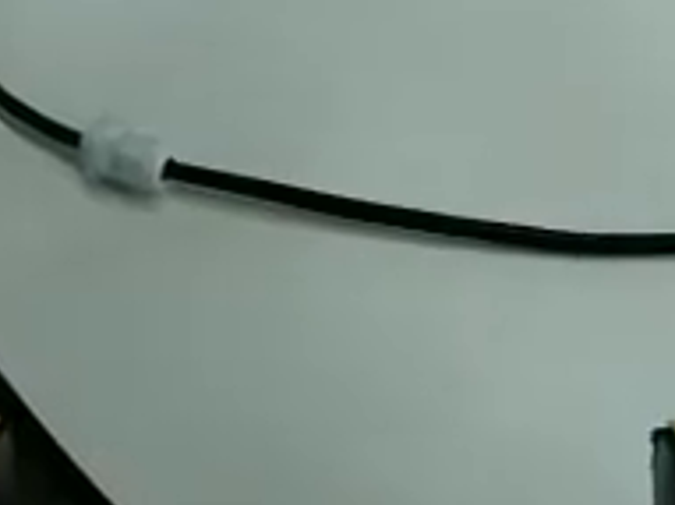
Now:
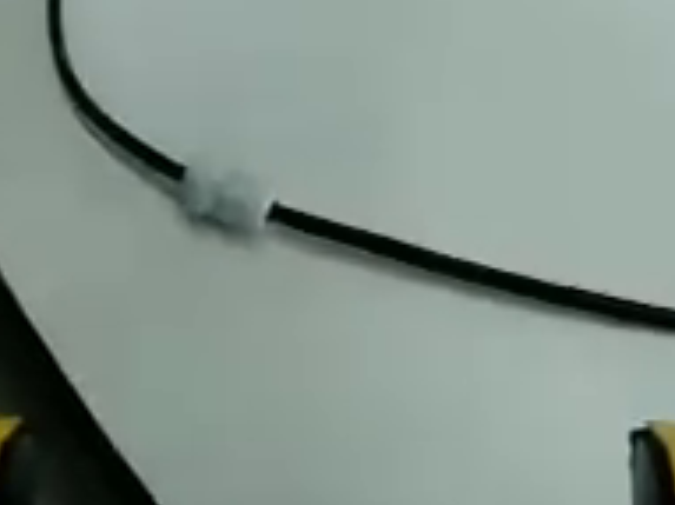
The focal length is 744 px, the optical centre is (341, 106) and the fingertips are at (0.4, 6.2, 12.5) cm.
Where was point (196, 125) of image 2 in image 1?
[99, 95]
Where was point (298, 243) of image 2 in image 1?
[196, 198]
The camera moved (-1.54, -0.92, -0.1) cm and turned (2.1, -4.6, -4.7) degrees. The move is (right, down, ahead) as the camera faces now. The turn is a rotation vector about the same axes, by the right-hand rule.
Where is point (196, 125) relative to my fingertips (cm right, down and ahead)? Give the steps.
Same point in image 1: (99, 95)
Lens distortion: too large to triangulate
Depth ≈ 28.9 cm
Right of the camera = (x − centre x) × depth ÷ focal length = (196 − 341) × 28.9 ÷ 744 = -5.6 cm
Down from the camera = (y − centre y) × depth ÷ focal length = (125 − 106) × 28.9 ÷ 744 = 0.7 cm
From the fingertips = (right, down, depth) − fingertips = (-5.6, 0.7, 28.9) − (0.4, 6.2, 12.5) = (-6.0, -5.5, 16.4) cm
Between the fingers? no
